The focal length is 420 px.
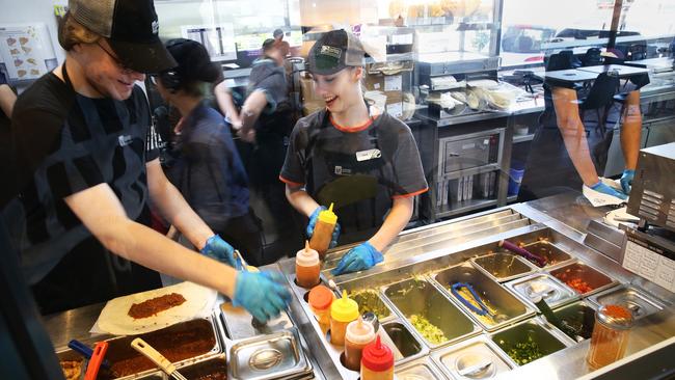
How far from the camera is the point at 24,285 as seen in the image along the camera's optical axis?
477 millimetres

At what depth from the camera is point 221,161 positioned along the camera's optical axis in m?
1.95

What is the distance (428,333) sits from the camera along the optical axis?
1.30m

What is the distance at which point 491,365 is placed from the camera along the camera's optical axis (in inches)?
42.1

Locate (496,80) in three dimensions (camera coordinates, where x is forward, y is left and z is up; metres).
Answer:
(3.63, -1.38, 0.95)

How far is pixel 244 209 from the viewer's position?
212 centimetres

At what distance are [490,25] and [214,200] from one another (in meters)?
3.14

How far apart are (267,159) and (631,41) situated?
3141 mm

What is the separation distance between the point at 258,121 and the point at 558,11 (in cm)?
292

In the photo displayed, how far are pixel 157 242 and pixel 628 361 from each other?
3.84 ft

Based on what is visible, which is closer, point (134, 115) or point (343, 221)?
point (134, 115)

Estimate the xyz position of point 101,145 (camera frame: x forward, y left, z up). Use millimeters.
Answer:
(1061, 599, 112)

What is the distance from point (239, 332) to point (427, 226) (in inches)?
33.5

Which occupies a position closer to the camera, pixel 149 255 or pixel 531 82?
pixel 149 255

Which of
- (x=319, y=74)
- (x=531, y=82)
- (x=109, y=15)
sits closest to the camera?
(x=109, y=15)

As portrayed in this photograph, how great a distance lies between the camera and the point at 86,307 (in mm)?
1265

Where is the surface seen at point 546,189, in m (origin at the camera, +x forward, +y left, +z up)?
(2.23, -1.12, 0.00)

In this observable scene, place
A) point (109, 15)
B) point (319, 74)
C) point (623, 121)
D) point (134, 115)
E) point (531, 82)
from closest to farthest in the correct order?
point (109, 15)
point (134, 115)
point (319, 74)
point (623, 121)
point (531, 82)

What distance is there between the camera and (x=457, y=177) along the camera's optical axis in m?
3.60

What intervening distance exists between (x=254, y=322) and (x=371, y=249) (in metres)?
0.47

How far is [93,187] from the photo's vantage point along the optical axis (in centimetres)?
97

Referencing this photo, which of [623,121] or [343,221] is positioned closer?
[343,221]

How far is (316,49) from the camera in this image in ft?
5.83
